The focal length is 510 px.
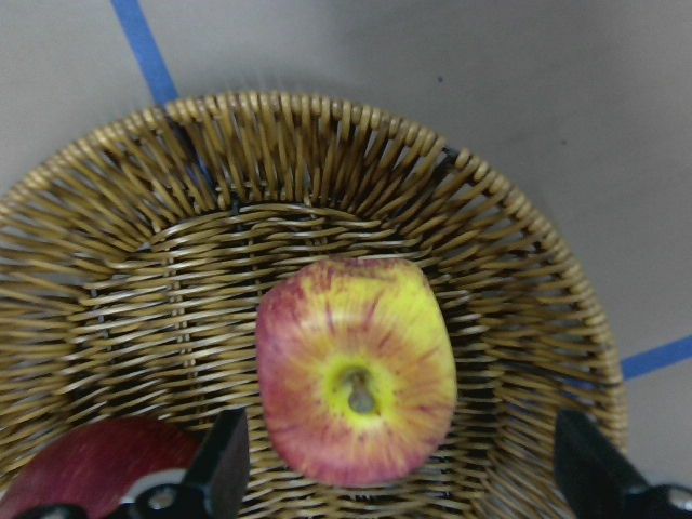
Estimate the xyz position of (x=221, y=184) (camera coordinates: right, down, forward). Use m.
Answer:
(-0.050, -0.028, 0.188)

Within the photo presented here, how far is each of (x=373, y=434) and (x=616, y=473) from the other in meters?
0.064

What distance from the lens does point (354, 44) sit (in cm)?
19.2

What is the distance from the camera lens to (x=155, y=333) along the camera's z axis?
8.22 inches

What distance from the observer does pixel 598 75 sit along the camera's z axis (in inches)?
7.64

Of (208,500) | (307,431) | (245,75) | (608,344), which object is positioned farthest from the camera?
(245,75)

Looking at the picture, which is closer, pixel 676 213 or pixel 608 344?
pixel 608 344

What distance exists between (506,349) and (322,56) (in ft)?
0.449

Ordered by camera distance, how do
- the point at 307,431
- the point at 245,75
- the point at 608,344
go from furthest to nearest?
1. the point at 245,75
2. the point at 608,344
3. the point at 307,431

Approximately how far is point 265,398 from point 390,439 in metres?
0.038

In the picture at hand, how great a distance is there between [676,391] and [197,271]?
0.213m

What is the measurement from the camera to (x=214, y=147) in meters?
0.173

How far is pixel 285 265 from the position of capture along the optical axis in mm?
204

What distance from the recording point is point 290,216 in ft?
0.662

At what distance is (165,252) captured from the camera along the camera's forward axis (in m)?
0.200

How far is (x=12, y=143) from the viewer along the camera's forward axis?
0.198 metres

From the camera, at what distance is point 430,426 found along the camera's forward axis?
145mm

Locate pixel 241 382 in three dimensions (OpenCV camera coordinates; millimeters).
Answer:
(-48, 52, 213)

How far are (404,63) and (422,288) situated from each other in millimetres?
94

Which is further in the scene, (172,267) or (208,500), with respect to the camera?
(172,267)

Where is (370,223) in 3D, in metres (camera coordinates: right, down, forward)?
(0.006, -0.014, 0.197)

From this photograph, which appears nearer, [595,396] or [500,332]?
[595,396]

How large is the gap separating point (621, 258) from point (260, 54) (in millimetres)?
167
